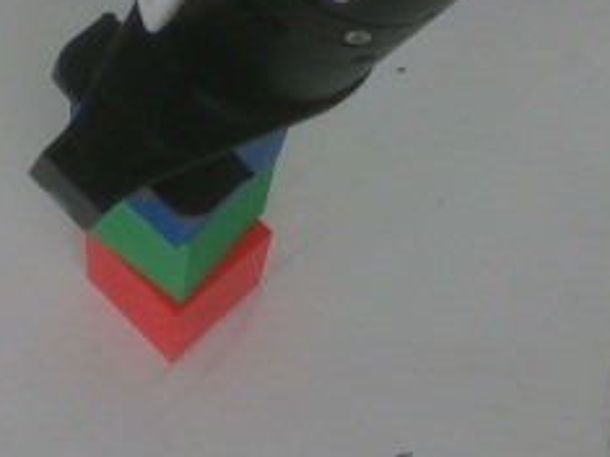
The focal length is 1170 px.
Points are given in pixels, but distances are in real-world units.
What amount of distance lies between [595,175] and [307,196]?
131 mm

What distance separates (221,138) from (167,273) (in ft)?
0.42

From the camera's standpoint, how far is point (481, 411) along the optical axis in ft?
1.57

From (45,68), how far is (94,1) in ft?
0.15

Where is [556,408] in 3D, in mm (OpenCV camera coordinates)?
(100, 71, 482)

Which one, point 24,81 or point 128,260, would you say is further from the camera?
point 24,81

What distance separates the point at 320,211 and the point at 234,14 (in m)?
0.26

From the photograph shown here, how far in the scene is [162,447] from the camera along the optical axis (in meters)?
0.46

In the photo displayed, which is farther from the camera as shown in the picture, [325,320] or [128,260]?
[325,320]

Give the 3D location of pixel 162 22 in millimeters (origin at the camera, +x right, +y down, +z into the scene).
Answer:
(-34, -49, 275)

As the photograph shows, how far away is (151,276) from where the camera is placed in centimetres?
42.6

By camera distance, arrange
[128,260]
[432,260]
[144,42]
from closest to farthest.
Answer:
1. [144,42]
2. [128,260]
3. [432,260]

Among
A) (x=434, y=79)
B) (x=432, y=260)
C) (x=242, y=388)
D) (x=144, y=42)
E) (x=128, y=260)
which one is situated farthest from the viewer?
(x=434, y=79)

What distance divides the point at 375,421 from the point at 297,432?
0.103 feet

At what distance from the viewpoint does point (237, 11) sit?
10.13 inches

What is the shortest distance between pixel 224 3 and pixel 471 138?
0.30 metres

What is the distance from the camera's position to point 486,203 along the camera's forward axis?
523 mm

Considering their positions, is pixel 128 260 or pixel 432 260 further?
pixel 432 260

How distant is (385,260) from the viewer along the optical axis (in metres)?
0.51

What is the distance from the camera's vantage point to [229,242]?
1.404ft

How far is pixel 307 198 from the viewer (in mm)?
517

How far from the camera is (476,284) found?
505 millimetres

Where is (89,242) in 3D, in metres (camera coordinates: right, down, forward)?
(-0.083, 0.006, 0.452)
